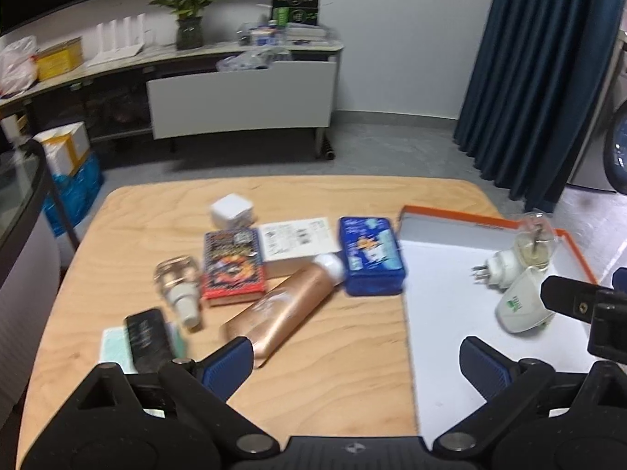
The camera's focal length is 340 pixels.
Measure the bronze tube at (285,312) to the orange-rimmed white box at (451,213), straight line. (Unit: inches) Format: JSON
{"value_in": 8.5}

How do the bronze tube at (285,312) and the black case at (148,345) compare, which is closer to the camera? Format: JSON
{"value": "black case"}

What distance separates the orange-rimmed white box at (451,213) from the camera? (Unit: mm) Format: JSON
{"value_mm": 379}

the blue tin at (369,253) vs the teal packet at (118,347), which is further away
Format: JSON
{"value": "blue tin"}

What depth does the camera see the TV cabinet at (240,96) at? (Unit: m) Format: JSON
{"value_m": 0.946}

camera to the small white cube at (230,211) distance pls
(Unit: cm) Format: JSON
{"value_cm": 36.4}

